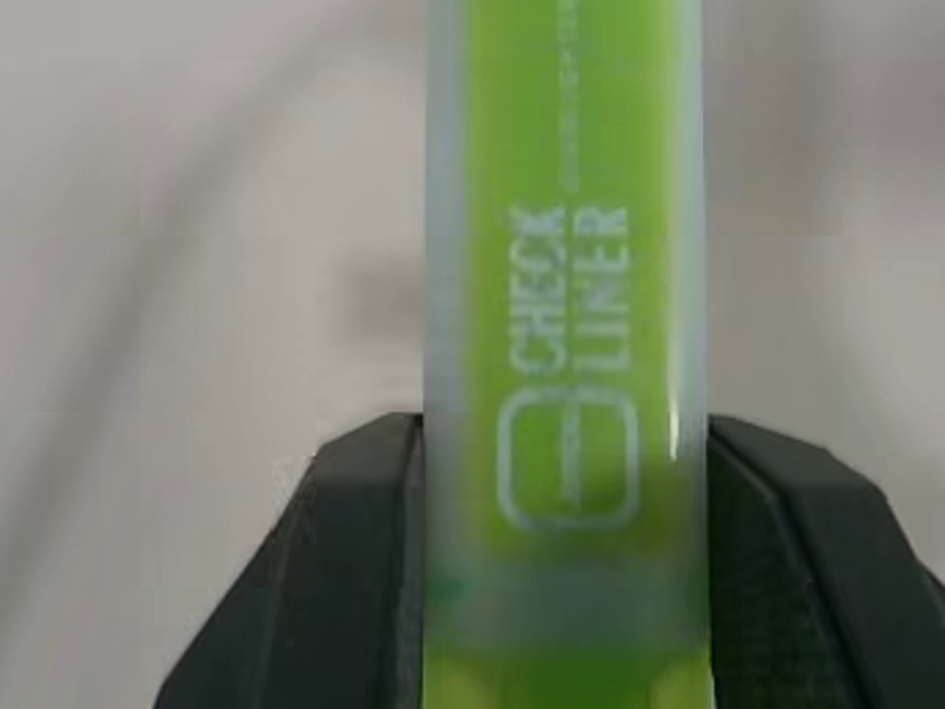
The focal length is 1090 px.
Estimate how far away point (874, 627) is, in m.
0.067
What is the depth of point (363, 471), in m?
0.083
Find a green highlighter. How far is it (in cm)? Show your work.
Position in the image: (567, 682)
Opposite edges: (427, 406), (704, 406)
Span in the image = 704 − 427 = 277 px
Actual span ≈ 2.4 cm
Depth = focal length × actual span / span in the image = 1090 × 2.4 / 277 = 9.4 cm
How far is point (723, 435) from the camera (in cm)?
9.1
